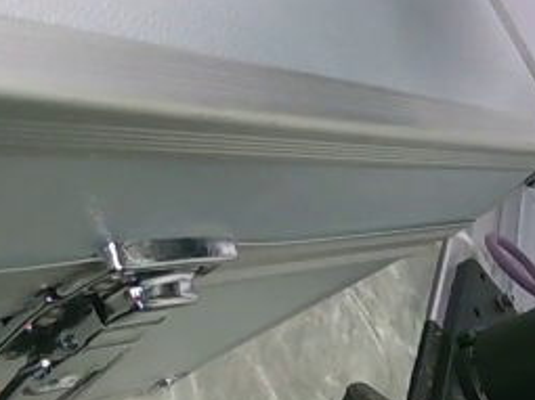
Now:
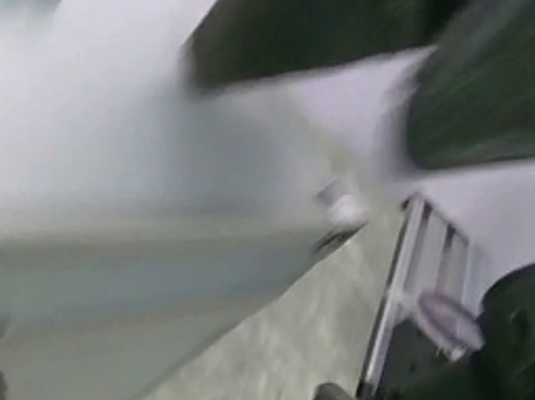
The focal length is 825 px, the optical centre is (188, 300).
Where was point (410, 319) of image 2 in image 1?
[472, 260]
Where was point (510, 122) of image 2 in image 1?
moved
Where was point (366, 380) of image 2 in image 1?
[431, 318]
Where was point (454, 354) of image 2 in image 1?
[522, 302]
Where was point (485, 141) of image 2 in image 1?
moved
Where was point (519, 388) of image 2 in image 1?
out of view
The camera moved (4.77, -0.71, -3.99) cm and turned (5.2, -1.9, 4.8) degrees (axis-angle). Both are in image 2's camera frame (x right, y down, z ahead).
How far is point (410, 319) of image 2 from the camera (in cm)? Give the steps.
In image 1: (472, 260)
Lens distortion: small
Corrected for the turn = (472, 260) rotated by (-5.2, 1.9, -4.8) degrees = (501, 310)
Shift in x = 501 - 410 = 91 px
Pixels from centre = 501 - 188 = 313 px
Depth = (focal length · move right - pixels from centre · move ahead) / shift = (825 · 4.77 - 313 · (-3.99)) / 91 = (3935.25 - (-1248.87)) / 91 = 5184.12 / 91 = 57.0 cm
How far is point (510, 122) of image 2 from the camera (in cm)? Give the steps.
In image 1: it moved, so can't triangulate
Estimated depth ≈ 14.5 cm
